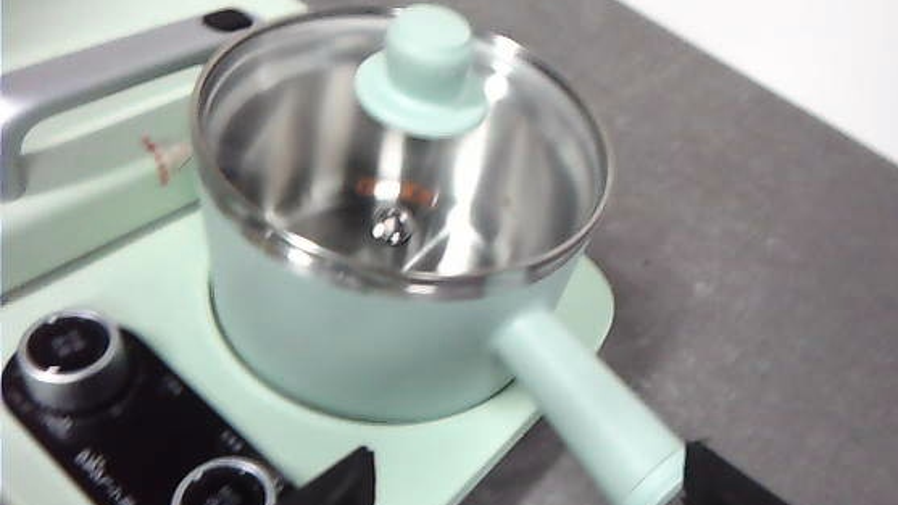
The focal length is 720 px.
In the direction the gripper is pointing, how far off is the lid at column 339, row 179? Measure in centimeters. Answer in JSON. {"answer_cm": 20.4}
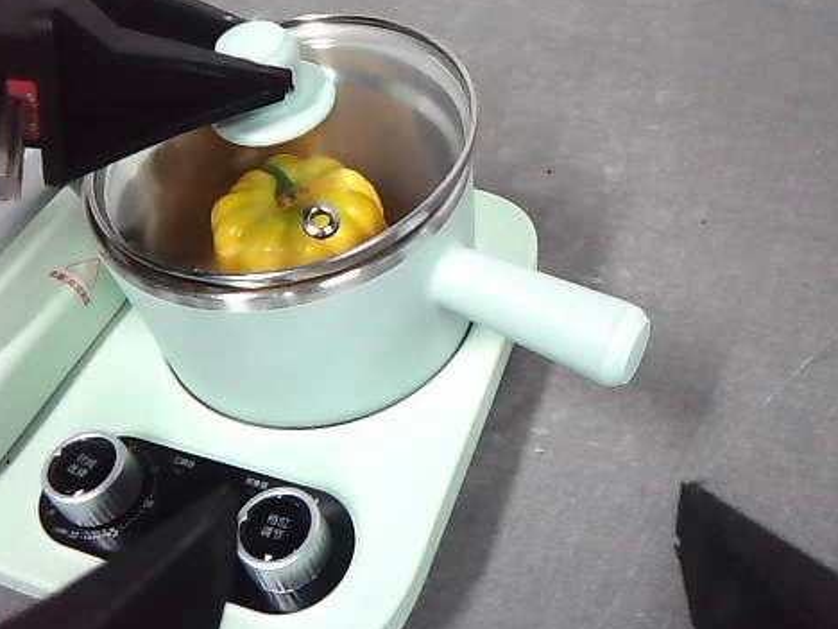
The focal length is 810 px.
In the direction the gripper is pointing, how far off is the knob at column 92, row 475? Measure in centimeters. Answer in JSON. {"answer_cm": 16.6}
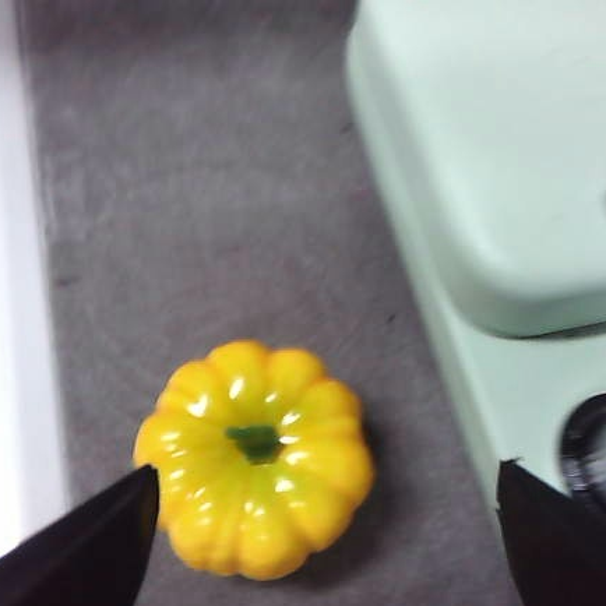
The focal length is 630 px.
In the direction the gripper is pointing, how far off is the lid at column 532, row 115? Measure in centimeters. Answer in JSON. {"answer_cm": 12.2}
